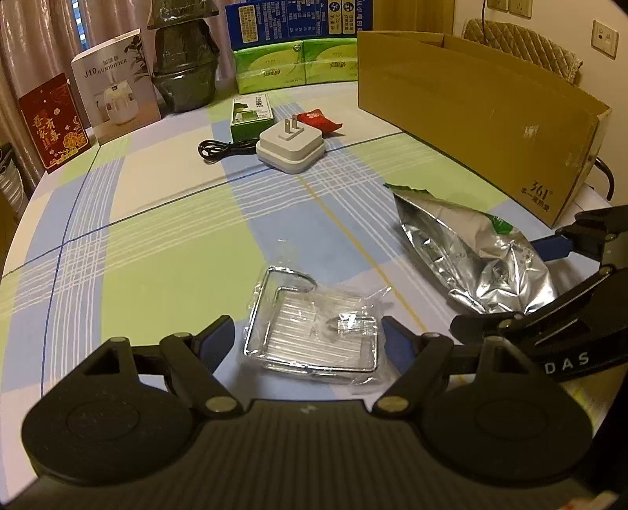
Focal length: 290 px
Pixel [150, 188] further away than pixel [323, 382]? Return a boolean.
True
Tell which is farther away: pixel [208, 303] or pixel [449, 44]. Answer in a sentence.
It would be pixel [449, 44].
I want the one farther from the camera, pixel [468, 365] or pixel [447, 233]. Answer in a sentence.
The farther one is pixel [447, 233].
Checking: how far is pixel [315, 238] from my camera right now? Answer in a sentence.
The depth is 9.3in.
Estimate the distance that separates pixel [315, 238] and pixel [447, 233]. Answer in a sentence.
That's roughly 4.1in.
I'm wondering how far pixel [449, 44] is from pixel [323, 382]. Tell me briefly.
About 22.0in.
